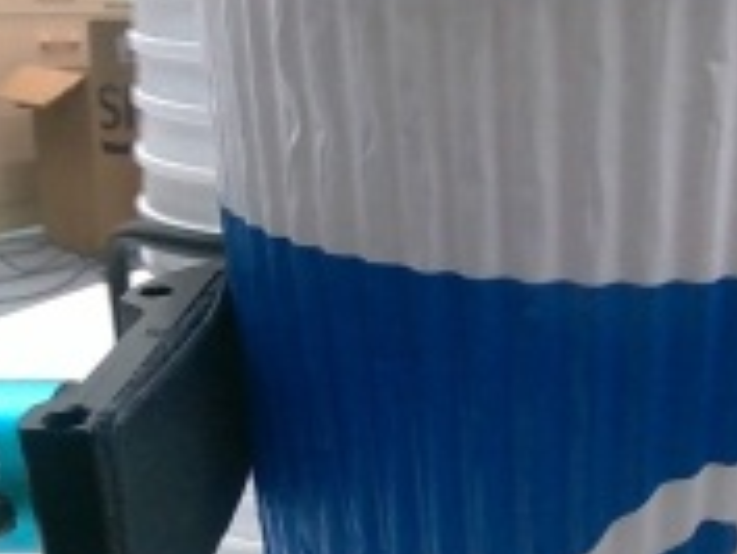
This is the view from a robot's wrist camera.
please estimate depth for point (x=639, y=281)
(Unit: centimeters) 6.4 centimeters
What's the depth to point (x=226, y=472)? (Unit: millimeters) 92 millimeters
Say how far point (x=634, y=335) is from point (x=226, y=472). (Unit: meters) 0.046 meters
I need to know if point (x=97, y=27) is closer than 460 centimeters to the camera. yes
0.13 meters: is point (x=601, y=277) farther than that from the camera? no
